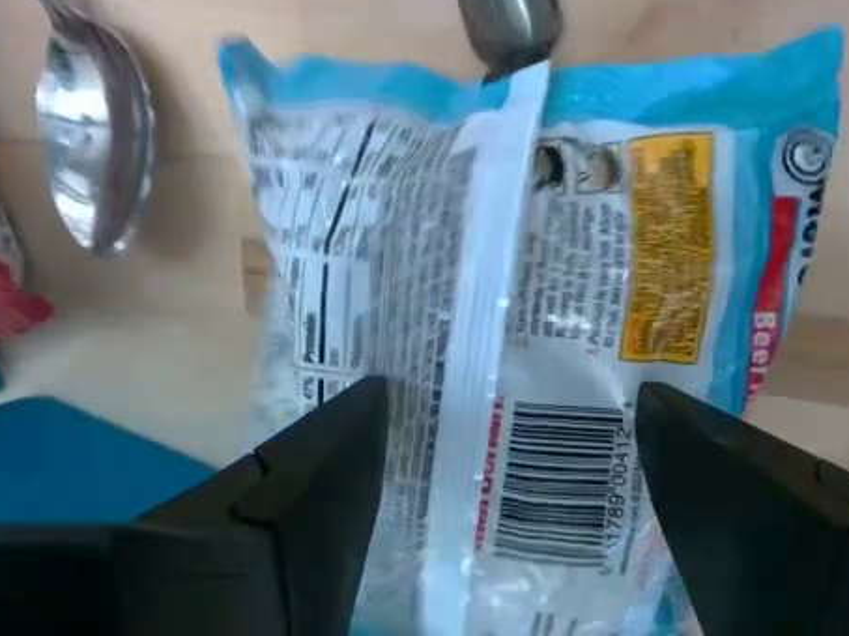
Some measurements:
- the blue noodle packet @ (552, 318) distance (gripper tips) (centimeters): 1.7
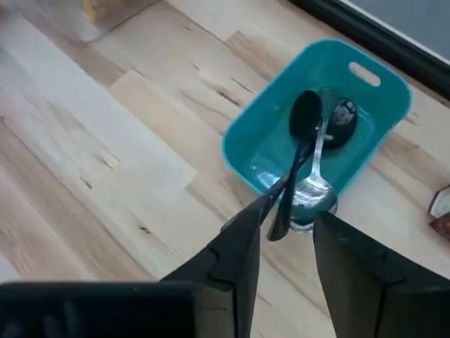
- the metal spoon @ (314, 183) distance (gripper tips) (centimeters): 12.2
